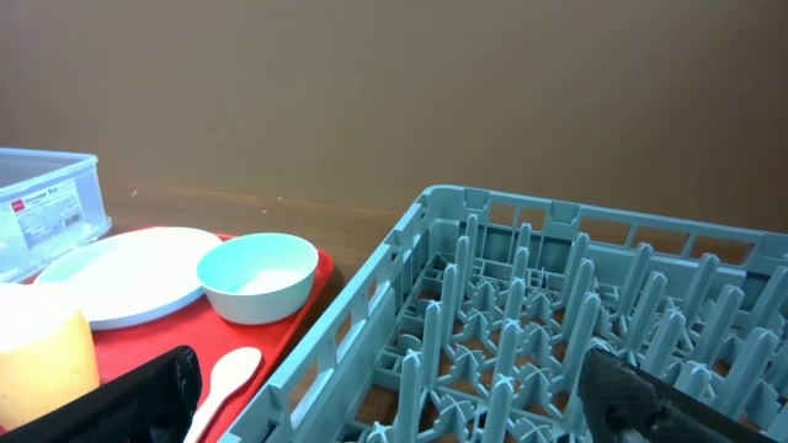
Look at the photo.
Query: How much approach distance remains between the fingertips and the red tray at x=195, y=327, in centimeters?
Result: 22.8 centimeters
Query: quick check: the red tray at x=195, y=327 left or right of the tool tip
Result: left
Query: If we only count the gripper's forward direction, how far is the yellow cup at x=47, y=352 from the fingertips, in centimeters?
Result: 11.8 centimeters
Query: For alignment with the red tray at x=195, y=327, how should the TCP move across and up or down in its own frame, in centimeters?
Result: left by 18.7 centimeters, down by 17.8 centimeters
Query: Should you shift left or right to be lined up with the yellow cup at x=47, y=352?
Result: left
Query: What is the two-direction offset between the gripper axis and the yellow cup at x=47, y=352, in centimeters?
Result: left by 21.5 centimeters, down by 10.7 centimeters
